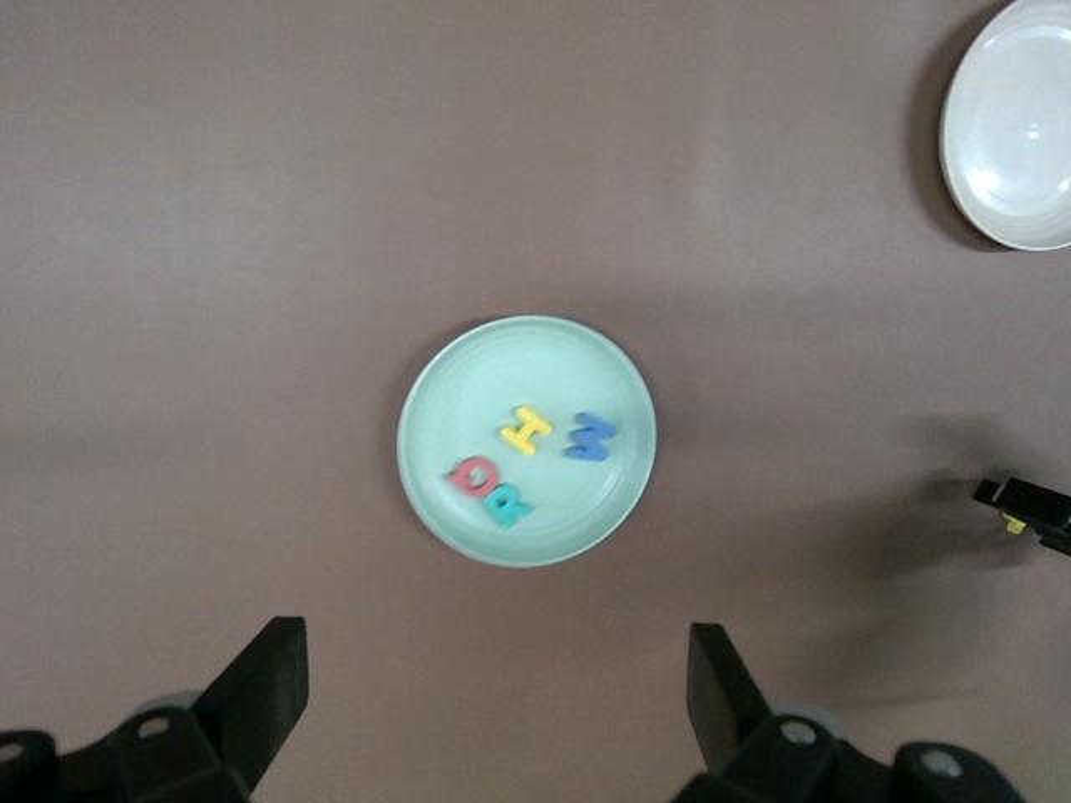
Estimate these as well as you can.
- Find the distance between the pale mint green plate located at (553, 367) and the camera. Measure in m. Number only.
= 0.513
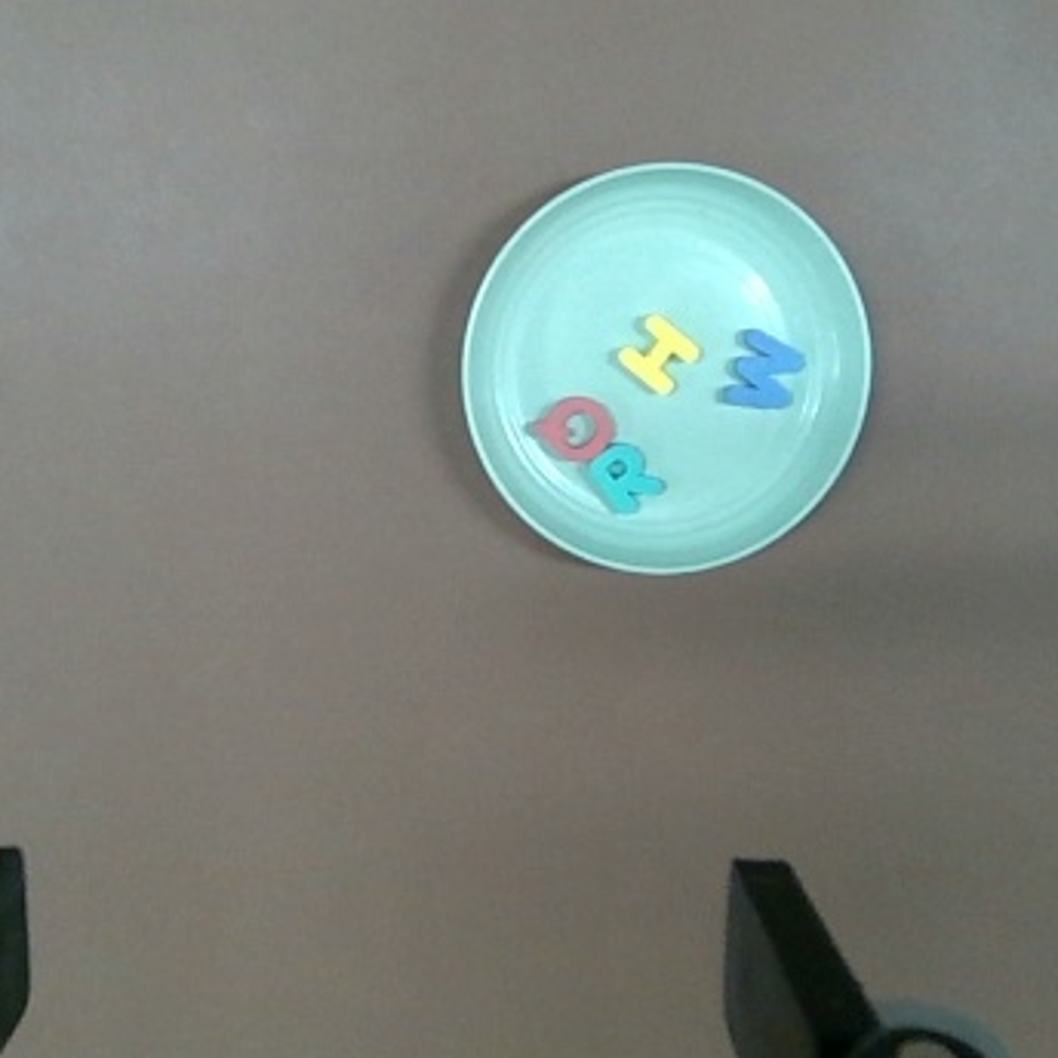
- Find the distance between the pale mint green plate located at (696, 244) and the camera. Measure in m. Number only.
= 0.589
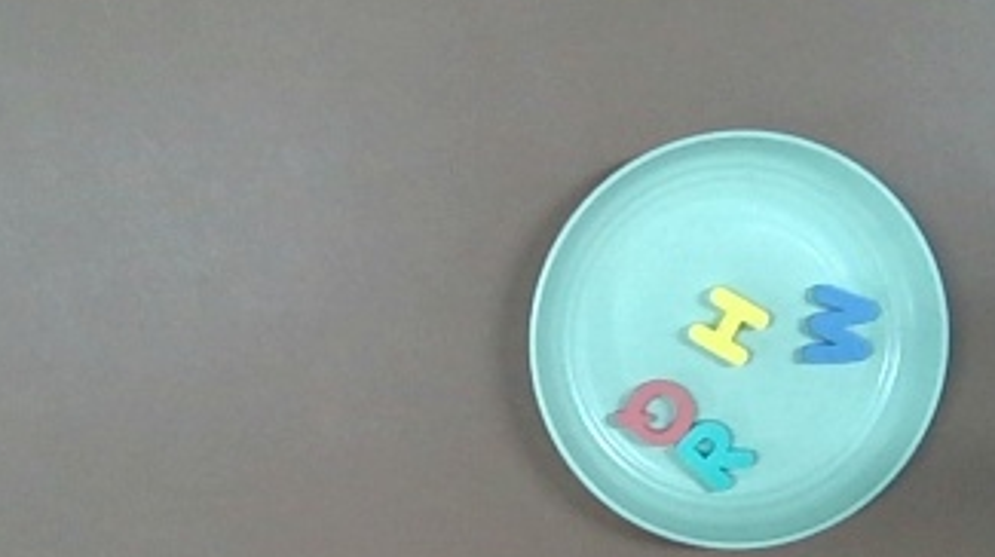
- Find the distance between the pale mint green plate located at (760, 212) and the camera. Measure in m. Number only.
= 0.578
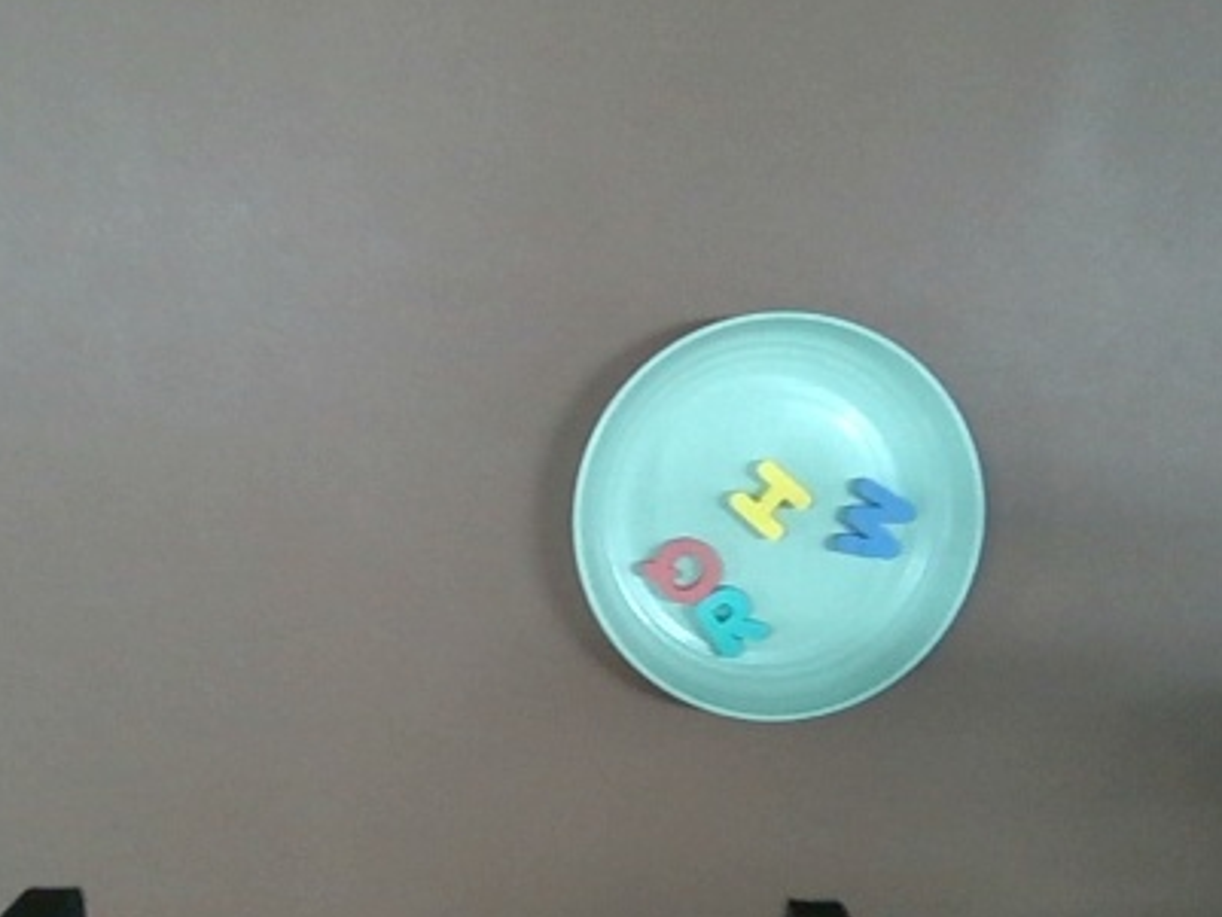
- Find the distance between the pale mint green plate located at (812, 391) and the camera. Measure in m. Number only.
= 0.583
